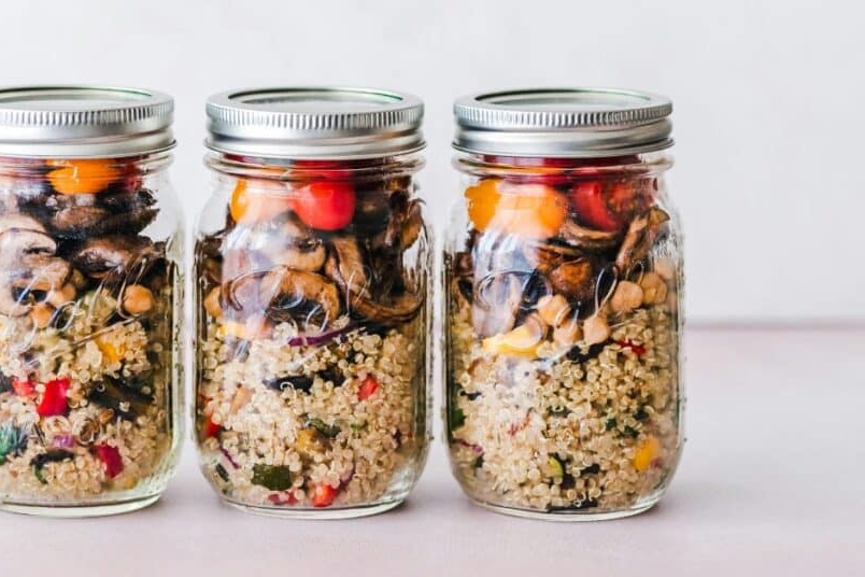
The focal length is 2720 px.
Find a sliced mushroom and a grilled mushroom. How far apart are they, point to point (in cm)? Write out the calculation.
Sliced mushroom: pixel (116, 256), depth: about 90.5 cm
Grilled mushroom: pixel (362, 284), depth: about 89.9 cm
Offset across the image: about 8.2 cm
Depth offset = 90.5 - 89.9 = 0.6 cm
Distance = sqrt(offset across the image^2 + depth offset^2) = sqrt(8.2^2 + 0.6^2) = 8.2 cm
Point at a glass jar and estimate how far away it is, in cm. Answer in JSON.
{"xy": [563, 305], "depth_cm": 89.5}
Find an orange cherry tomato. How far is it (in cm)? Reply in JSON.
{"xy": [515, 208], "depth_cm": 90.4}
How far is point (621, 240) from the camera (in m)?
0.897
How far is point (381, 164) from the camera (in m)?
0.907
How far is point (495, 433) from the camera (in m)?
0.915
